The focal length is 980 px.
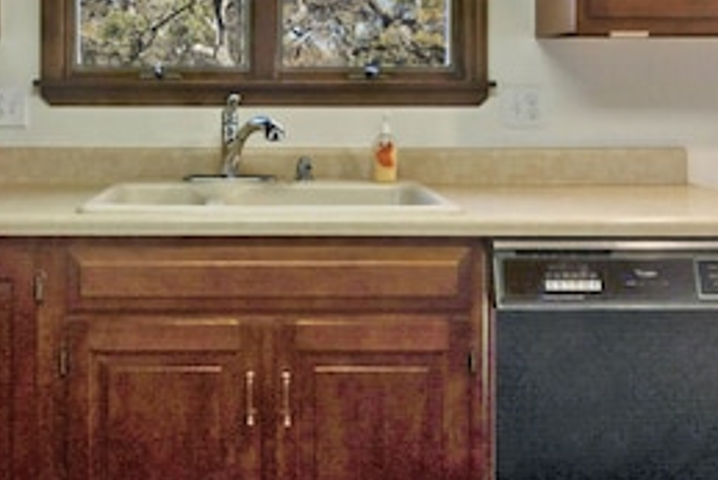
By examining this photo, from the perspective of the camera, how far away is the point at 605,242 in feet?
6.91

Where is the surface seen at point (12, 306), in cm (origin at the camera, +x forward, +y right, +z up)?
(203, -73, -14)

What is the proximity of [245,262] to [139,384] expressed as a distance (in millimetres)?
340

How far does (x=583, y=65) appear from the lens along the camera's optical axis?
2.67m

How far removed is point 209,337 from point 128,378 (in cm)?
19

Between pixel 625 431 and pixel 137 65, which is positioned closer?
pixel 625 431

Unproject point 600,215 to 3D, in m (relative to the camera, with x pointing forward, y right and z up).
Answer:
(2.14, 0.51, 0.06)

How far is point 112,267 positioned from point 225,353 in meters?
0.30

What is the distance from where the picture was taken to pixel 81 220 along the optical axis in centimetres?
199

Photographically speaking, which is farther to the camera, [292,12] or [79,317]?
[292,12]

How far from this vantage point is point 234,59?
103 inches

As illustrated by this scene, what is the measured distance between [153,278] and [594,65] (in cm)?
136

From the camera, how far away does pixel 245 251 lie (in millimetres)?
2049

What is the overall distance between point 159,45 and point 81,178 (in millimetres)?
416

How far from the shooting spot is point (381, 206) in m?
2.30

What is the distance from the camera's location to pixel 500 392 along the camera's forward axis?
2.13 meters

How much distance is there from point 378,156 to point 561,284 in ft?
2.16

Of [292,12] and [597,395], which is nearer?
[597,395]

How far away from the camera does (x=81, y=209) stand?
2.07 meters

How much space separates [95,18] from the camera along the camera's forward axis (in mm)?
2550

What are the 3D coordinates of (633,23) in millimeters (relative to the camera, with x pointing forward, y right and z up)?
(2323, 644, 515)
